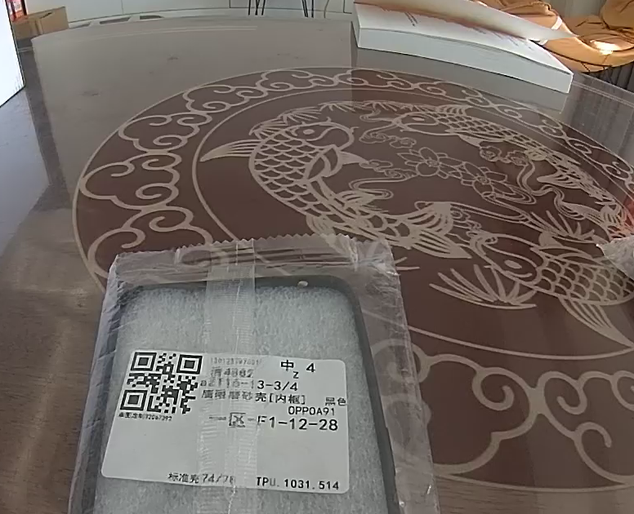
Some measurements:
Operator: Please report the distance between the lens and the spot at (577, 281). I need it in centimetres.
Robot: 19.8 centimetres
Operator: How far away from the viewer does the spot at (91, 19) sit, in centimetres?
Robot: 253.4 centimetres
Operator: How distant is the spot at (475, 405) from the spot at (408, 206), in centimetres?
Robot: 10.4 centimetres
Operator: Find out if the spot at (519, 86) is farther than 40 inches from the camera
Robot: no
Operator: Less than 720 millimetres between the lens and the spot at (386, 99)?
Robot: yes
